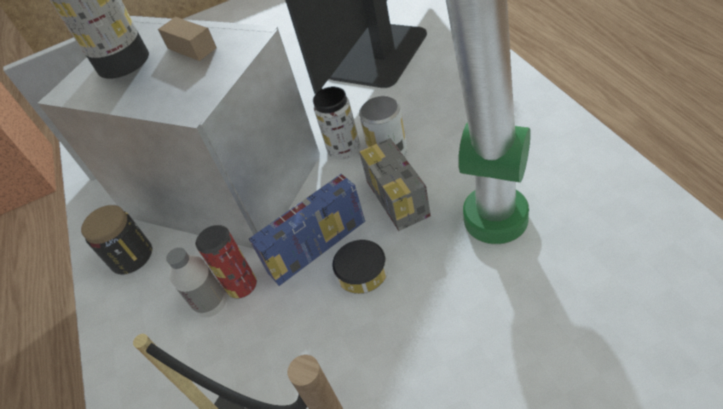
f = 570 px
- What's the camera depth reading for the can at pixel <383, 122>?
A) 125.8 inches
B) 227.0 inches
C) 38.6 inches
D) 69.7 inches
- C
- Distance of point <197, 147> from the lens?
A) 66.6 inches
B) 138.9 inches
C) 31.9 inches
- C
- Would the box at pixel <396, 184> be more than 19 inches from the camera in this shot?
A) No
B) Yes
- B
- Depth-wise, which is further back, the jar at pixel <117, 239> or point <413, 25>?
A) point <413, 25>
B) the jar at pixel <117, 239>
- A
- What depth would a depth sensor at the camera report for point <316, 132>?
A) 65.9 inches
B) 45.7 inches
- B
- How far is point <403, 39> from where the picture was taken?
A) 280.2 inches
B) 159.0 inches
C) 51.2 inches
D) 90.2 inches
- C
